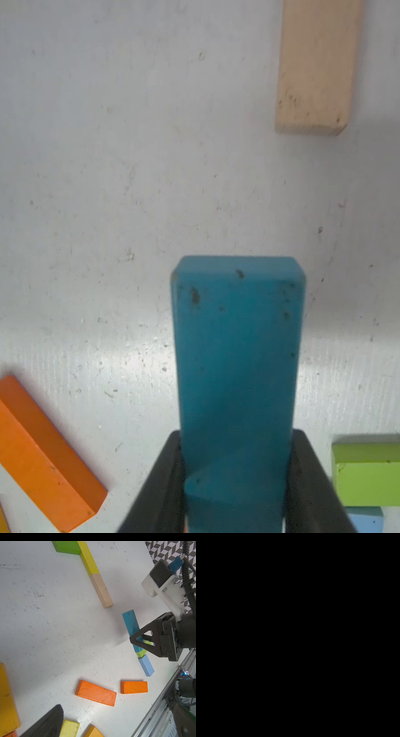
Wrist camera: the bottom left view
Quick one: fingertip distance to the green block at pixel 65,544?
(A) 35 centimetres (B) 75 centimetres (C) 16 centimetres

A

